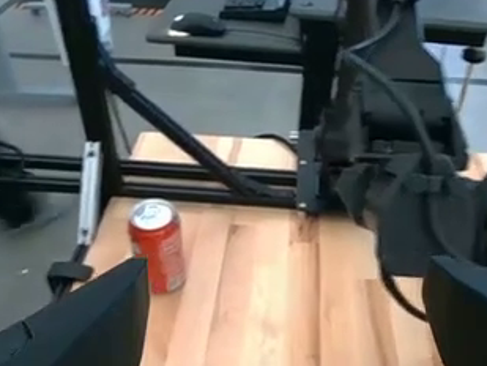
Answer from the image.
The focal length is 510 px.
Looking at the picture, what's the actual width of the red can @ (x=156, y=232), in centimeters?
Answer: 6.0 centimeters
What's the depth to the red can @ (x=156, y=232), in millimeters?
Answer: 614 millimeters
